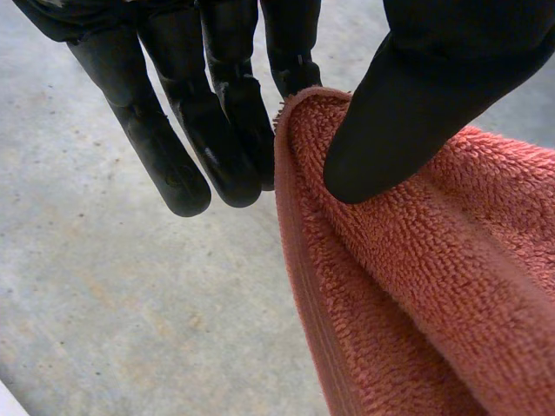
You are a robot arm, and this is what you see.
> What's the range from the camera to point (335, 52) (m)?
Approximately 0.932 m.
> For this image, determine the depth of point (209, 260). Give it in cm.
About 73.5 cm from the camera.
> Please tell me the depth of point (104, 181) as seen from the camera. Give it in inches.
Close to 29.8 in.
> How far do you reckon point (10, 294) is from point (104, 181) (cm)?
Best guess: 28.7 cm.
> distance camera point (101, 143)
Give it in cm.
About 78.0 cm.
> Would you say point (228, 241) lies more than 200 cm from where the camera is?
no
